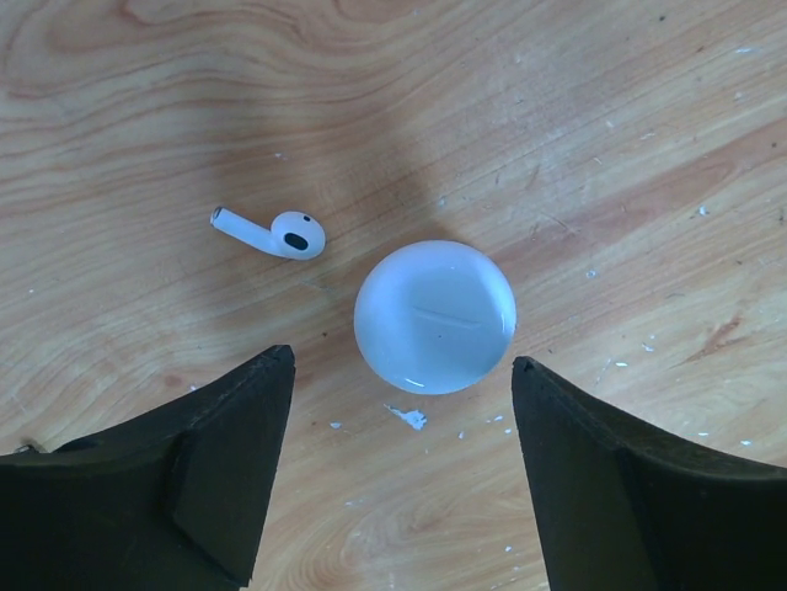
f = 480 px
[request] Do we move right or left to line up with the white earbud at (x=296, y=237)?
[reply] left
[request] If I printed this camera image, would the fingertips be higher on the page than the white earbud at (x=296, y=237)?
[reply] no
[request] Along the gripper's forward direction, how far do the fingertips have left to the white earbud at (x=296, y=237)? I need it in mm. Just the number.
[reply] 15
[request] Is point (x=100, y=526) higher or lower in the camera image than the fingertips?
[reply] lower
